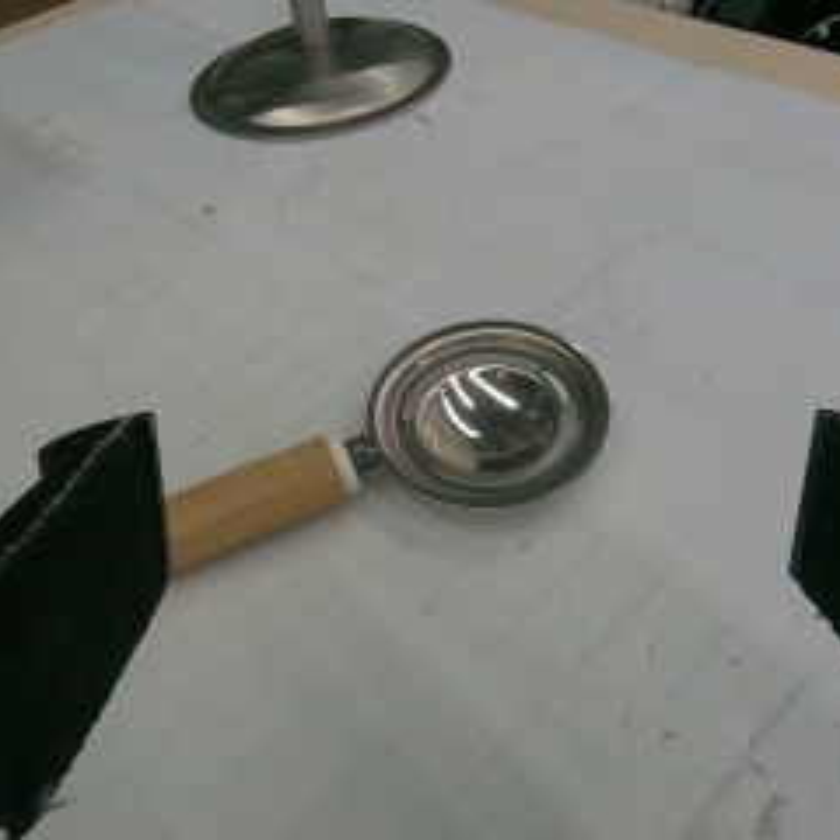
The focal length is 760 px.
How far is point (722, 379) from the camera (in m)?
0.239
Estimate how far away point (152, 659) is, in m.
0.198
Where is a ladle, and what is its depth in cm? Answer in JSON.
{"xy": [488, 404], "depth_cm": 23.3}
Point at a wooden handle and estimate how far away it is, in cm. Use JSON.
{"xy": [281, 488], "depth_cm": 21.0}
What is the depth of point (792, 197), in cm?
29.9
